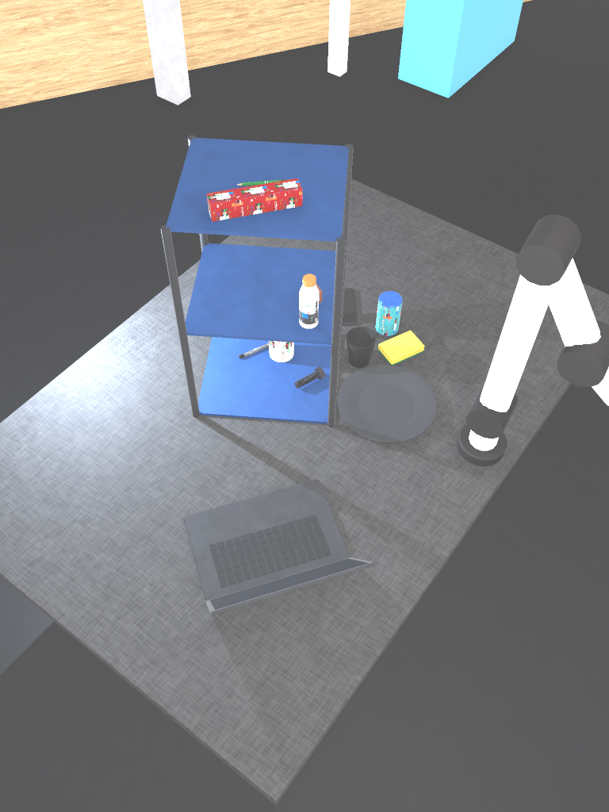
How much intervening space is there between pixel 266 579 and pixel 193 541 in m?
0.199

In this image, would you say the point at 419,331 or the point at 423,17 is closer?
the point at 419,331

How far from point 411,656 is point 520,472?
0.810 metres

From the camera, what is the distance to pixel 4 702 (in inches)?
93.39

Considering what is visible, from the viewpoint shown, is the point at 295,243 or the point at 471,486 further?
the point at 295,243

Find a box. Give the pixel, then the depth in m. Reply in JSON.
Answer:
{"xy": [254, 200], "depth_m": 1.622}

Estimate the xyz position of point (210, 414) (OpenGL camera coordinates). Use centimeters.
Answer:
(-24.7, -2.2, -210.8)

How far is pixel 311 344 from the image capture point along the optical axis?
225.9cm

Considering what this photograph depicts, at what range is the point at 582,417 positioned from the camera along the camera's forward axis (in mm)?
3036

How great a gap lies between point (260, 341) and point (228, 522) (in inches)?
23.10

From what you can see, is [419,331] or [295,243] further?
[295,243]

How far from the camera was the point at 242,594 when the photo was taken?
1.714 m

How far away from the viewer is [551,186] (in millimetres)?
3902

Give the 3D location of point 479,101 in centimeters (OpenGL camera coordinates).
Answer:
(95.2, 166.0, -436.0)

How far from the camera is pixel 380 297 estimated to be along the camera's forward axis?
221.5 centimetres

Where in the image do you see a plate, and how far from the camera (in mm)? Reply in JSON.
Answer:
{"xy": [386, 404], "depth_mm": 2136}

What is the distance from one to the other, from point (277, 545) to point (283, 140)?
2818mm

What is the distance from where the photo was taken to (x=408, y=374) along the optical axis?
218.7cm

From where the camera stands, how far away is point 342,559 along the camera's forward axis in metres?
1.846
